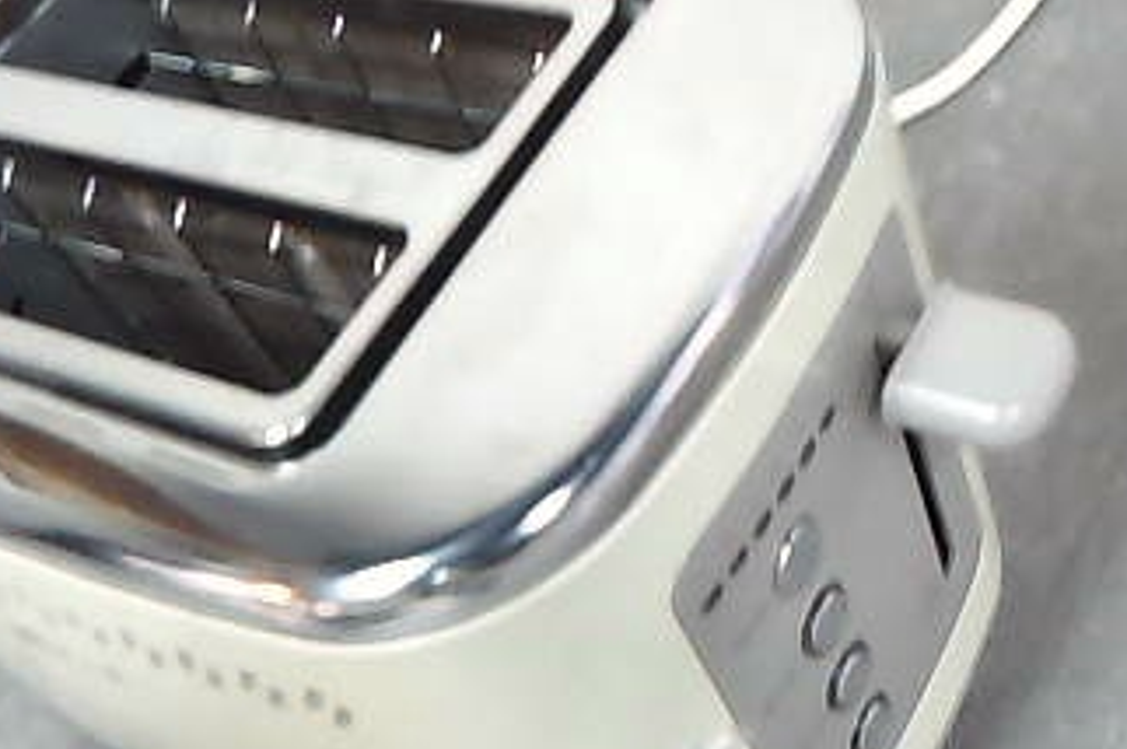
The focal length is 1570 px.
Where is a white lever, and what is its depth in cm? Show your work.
Position in the image: (981, 376)
Edges: (904, 350), (1066, 394)
Apparent size = √((1066 - 904)² + (394 - 350)²) = 168 px
True size ≈ 2.8 cm
Distance from the camera = focal length · true size / apparent size = 1570 · 2.8 / 168 = 26.2 cm
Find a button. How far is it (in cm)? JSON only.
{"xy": [827, 621], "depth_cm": 27.7}
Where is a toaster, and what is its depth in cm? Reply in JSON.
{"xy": [369, 316], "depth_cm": 23.7}
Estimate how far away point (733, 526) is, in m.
0.241
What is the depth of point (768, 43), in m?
0.252
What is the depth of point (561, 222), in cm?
24.0
